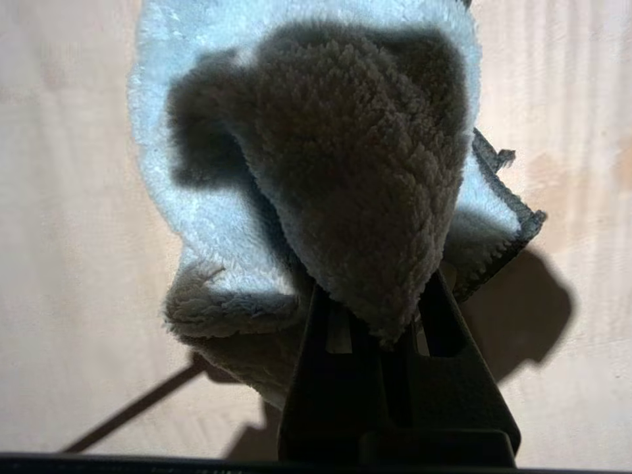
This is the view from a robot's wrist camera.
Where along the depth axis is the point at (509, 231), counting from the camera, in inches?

Looks like 4.8 inches.

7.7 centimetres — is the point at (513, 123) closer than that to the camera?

nope

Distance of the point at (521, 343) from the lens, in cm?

The point at (521, 343) sits about 16.9 centimetres away.

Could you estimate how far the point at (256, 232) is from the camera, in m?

I'd say 0.116 metres.

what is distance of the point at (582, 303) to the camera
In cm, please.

I'd say 16.3 centimetres.

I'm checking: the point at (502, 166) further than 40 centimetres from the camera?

nope

